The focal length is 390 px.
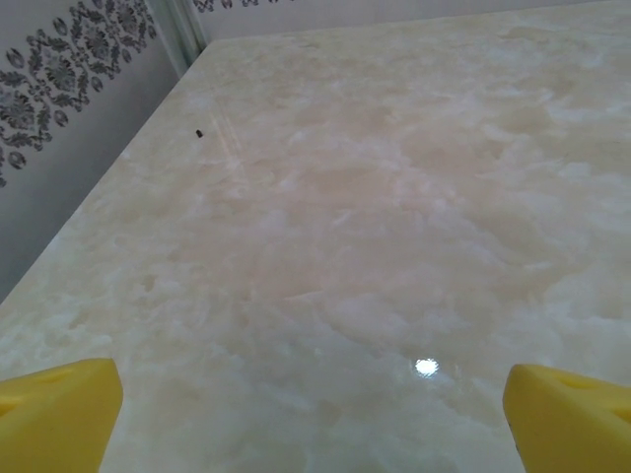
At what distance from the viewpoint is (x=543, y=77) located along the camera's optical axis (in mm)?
315

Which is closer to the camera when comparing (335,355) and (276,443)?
(276,443)

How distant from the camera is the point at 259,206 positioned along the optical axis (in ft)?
0.910

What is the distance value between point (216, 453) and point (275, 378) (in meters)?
0.042

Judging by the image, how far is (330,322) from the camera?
0.686 feet

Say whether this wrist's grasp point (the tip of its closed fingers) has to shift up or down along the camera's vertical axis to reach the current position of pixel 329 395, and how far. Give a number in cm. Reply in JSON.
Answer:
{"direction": "down", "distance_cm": 4.0}

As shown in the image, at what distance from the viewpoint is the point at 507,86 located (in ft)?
1.035

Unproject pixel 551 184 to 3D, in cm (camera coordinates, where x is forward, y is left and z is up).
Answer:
(24.2, -15.2, 3.5)

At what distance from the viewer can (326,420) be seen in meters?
0.178

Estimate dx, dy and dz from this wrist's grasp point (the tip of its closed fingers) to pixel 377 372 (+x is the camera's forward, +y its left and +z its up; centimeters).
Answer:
(9.4, -3.2, -3.0)

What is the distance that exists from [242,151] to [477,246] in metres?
0.200

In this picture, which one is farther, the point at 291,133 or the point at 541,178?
the point at 291,133

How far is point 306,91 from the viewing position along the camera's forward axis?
1.208 ft

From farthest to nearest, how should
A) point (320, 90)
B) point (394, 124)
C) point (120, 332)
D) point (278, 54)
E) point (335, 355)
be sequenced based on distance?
point (278, 54) > point (320, 90) > point (394, 124) > point (120, 332) > point (335, 355)

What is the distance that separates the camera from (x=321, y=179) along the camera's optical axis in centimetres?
28.4

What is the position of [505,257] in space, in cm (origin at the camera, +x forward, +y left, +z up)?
(21.5, -10.9, -1.0)

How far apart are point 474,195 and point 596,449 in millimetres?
201

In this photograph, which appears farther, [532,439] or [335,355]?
[335,355]

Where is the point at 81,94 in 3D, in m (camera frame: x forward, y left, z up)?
(0.360, 0.213, 0.136)

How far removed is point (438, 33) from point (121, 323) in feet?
1.289

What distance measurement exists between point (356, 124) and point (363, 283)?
0.509ft

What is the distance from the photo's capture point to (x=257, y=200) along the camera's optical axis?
0.282 m

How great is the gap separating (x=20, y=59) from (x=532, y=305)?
1.333 ft

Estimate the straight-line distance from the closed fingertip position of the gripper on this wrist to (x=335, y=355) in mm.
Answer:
107

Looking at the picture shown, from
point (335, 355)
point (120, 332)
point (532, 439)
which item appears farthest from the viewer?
point (120, 332)

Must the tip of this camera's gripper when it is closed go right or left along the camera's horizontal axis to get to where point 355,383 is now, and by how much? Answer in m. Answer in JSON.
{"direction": "right", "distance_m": 0.021}

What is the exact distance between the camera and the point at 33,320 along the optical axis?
24.8cm
